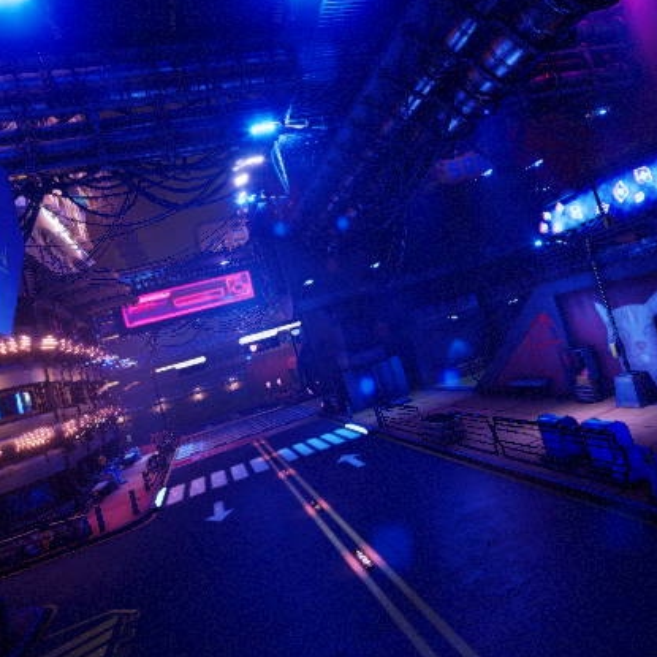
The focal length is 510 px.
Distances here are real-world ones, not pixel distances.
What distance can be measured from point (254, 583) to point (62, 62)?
20410mm

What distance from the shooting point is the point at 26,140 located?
19409mm

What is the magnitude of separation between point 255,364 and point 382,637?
2623 inches

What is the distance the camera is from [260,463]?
27195mm

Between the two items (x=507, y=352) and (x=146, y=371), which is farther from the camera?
(x=146, y=371)

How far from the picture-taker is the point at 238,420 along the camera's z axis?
174 ft

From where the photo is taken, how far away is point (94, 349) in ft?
126

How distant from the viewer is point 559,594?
847cm

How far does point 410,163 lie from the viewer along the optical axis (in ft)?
61.5

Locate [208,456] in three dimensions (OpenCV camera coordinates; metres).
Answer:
(-7.88, 8.37, 34.77)

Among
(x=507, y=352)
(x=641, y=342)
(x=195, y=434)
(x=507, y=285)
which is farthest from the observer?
(x=195, y=434)

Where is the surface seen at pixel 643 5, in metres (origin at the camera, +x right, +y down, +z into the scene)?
(18.06, -18.51, 26.85)

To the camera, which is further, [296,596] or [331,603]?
[296,596]

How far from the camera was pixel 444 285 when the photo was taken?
3787cm

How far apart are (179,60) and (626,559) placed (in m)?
22.6

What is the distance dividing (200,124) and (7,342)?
14380 mm

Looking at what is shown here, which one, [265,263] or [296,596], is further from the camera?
[265,263]

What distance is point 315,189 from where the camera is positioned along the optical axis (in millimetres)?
24050

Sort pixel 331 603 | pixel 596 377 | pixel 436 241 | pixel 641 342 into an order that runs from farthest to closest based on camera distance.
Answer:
pixel 436 241 → pixel 596 377 → pixel 641 342 → pixel 331 603

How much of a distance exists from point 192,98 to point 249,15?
4.32 metres

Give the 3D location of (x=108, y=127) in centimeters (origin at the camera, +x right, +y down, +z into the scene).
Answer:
(-907, -839, 2091)

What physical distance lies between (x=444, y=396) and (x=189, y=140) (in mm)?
19091

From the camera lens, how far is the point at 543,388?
2116cm
